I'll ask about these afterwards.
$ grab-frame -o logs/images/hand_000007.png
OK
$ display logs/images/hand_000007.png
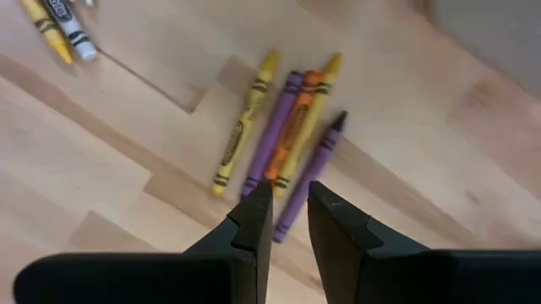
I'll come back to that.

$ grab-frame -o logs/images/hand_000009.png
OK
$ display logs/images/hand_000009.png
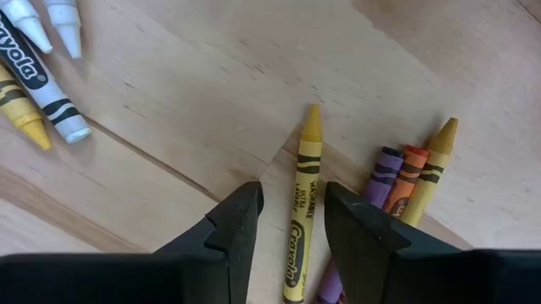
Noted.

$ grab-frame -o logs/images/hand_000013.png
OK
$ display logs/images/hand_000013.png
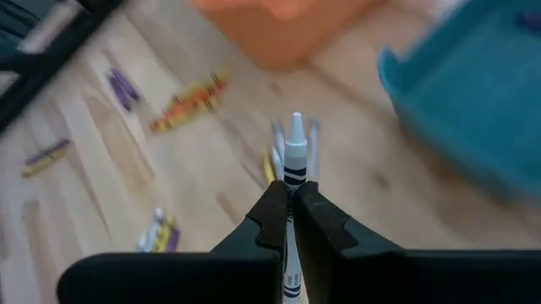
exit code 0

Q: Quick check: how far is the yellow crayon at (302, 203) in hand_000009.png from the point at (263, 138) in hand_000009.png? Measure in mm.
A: Approximately 28 mm
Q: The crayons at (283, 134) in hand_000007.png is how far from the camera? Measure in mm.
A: Approximately 160 mm
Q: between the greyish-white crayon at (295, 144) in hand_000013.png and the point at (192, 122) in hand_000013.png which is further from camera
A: The point at (192, 122) in hand_000013.png
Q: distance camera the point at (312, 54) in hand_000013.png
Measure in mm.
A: Approximately 297 mm
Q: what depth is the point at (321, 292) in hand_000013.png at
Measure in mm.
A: Approximately 72 mm
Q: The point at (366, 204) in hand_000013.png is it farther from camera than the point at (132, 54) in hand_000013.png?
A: No
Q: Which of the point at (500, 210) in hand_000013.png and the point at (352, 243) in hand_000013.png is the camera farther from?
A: The point at (500, 210) in hand_000013.png
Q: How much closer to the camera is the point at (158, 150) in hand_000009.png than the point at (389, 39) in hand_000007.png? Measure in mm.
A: 56 mm
